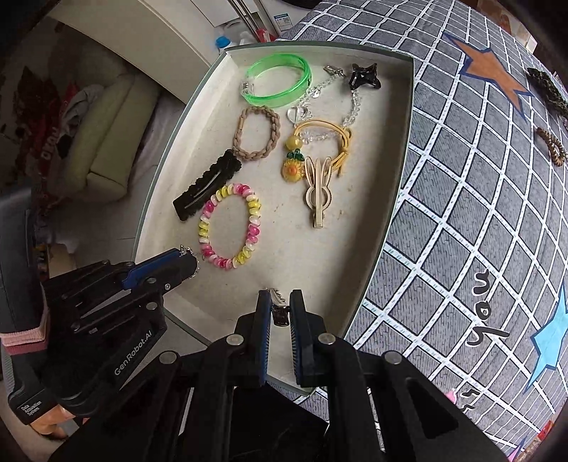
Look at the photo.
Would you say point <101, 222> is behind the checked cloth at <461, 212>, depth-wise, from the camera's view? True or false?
true
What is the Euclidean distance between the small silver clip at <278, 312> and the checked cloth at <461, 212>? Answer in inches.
Looks like 6.4 in.
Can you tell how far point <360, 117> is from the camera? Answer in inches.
It's 6.2 in away.
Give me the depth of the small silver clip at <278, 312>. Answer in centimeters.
Depth: 12.5 cm.
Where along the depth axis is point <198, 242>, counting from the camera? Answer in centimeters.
Point <198, 242> sits about 20.0 cm away.
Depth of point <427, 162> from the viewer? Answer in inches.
5.5 in, roughly.
